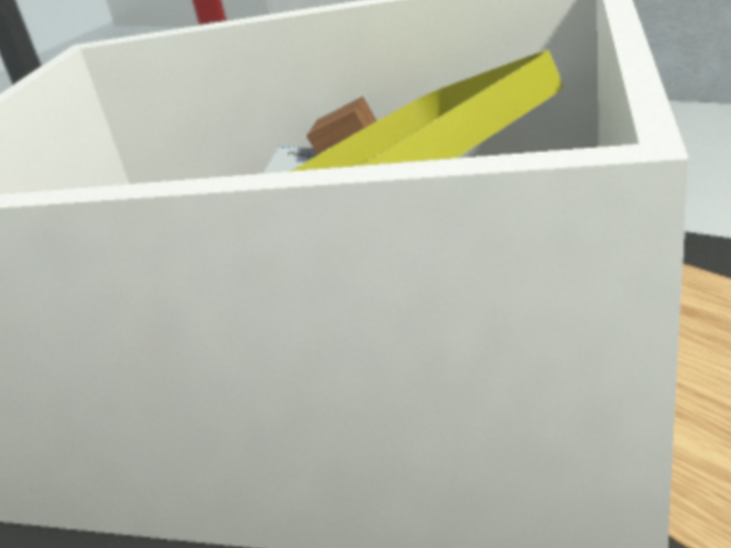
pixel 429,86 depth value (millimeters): 504
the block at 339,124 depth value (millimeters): 476
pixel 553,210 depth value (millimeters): 264
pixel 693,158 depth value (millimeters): 2149
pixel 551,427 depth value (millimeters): 321
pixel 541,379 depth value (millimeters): 308
